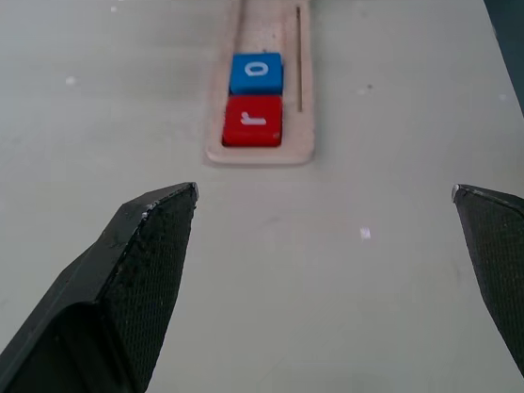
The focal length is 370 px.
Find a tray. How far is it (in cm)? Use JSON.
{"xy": [269, 16], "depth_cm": 25.9}
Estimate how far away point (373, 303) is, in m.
0.153
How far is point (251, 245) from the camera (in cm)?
16.8
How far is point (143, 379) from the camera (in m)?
0.069
